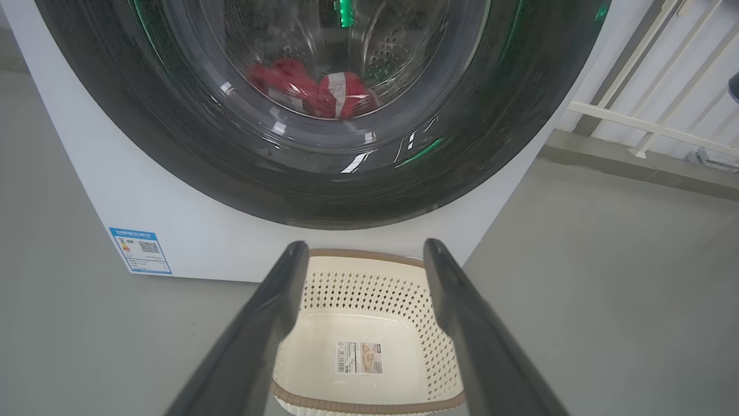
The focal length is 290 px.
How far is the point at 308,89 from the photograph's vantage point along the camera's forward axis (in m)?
0.422

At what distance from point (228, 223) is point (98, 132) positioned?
0.191 metres

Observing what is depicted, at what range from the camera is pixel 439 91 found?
1.183 ft

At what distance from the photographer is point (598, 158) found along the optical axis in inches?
55.63

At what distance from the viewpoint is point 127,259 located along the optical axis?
48.5 cm

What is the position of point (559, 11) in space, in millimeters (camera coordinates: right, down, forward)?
(170, -176, 263)

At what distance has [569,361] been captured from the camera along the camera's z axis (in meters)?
0.586

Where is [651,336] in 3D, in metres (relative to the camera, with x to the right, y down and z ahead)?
(0.704, 0.318, 0.686)

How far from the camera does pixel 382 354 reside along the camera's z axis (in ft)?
1.695

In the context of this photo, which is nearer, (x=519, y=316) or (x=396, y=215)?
(x=396, y=215)

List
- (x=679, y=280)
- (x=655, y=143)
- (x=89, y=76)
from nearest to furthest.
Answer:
(x=89, y=76)
(x=679, y=280)
(x=655, y=143)

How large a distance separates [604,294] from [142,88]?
105.5 cm

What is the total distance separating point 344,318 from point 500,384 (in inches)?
21.21

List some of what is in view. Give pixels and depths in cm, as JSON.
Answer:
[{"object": "clothes", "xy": [318, 92], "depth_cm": 42.4}]

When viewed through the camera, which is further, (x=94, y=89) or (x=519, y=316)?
(x=519, y=316)

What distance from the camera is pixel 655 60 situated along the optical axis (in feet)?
4.281

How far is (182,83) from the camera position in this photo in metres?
0.307

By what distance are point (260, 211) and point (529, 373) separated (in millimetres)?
370
